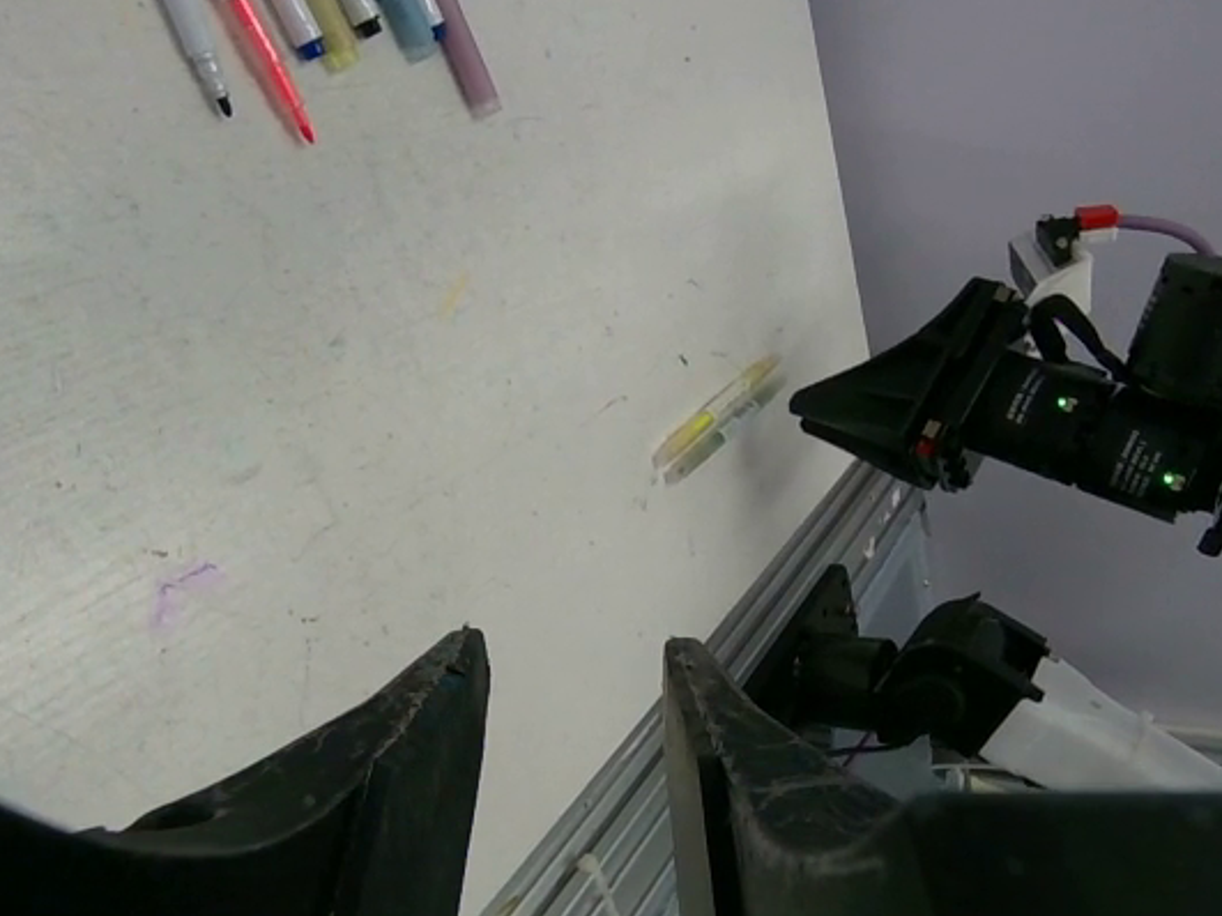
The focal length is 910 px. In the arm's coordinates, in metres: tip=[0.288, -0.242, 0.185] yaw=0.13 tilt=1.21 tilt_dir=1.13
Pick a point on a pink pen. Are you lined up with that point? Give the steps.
Pink pen: at (261, 49)
Spot straight below the gripper: (80, 623)
Gap right in the picture: about 0.043 m
Gap up in the picture: about 0.178 m
Picture right, in the arm's axes = (cos(yaw), sin(yaw)) = (cos(0.13), sin(0.13)) = (0.992, 0.130)
Picture up, in the arm's axes = (-sin(yaw), cos(yaw)) = (-0.130, 0.992)
Move = gap right * picture right + gap up * picture up = 0.043 * (0.992, 0.130) + 0.178 * (-0.130, 0.992) = (0.020, 0.182) m
New position = tip + move = (0.288, -0.242) + (0.020, 0.182) = (0.308, -0.060) m
Distance to move = sqrt(0.020^2 + 0.182^2) = 0.183 m
Lined up (within 0.02 m)? 0.183 >= 0.02, so no
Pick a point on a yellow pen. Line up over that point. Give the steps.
Yellow pen: at (742, 390)
Spot straight below the gripper: (80, 623)
Gap right in the picture: about 0.380 m
Gap up in the picture: about 0.128 m
Picture right, in the arm's axes = (cos(yaw), sin(yaw)) = (cos(0.13), sin(0.13)) = (0.992, 0.130)
Picture up, in the arm's axes = (-sin(yaw), cos(yaw)) = (-0.130, 0.992)
Move = gap right * picture right + gap up * picture up = 0.380 * (0.992, 0.130) + 0.128 * (-0.130, 0.992) = (0.360, 0.176) m
New position = tip + move = (0.288, -0.242) + (0.360, 0.176) = (0.648, -0.066) m
Distance to move = sqrt(0.360^2 + 0.176^2) = 0.401 m
Already lined up (within 0.02 m)? 0.401 >= 0.02, so no
